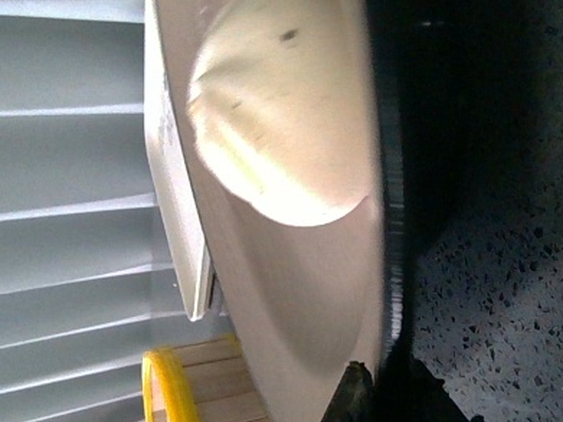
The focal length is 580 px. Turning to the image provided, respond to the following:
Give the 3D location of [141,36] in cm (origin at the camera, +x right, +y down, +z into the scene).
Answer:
(-14.9, -18.7, 64.2)

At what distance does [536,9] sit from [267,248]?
0.426 feet

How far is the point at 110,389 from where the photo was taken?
1131 millimetres

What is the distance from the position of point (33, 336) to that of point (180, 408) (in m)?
0.706

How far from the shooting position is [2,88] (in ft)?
1.989

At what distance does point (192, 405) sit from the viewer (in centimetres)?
30.4

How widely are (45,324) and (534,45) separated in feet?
2.997

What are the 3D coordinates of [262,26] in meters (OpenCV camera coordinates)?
(-0.004, -0.041, 0.131)

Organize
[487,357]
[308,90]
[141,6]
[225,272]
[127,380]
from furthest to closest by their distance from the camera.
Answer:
[127,380], [141,6], [225,272], [487,357], [308,90]

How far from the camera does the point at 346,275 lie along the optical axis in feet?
0.559

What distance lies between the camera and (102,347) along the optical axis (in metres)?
1.013

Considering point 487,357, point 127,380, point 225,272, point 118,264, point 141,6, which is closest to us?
point 487,357

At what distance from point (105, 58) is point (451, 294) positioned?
559 millimetres

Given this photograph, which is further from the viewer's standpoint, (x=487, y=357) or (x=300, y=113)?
(x=487, y=357)

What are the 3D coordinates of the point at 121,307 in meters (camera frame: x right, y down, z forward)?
(-0.259, 0.159, 0.947)

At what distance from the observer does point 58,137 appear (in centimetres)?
71.1

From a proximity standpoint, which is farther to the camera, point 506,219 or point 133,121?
point 133,121

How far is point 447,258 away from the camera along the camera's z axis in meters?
0.164

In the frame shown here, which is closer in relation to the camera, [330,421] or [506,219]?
[330,421]

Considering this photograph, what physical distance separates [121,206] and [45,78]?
0.654 ft

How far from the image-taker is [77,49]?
62.2cm

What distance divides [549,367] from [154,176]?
0.546 metres

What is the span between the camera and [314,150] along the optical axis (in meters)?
0.125
